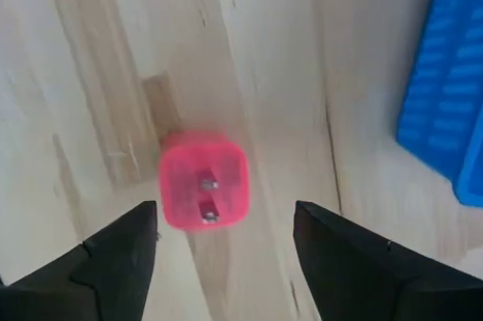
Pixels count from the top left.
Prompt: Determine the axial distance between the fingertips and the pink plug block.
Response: 2.9 cm

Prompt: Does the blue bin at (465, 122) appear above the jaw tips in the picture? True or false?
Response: true

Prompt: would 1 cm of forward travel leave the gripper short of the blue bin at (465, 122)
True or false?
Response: true

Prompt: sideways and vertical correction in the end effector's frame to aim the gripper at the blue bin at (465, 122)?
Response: 8.5 cm right / 2.5 cm up

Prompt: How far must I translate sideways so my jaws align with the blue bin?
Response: 8.5 cm right

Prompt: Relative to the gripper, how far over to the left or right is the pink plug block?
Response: 0.9 cm left

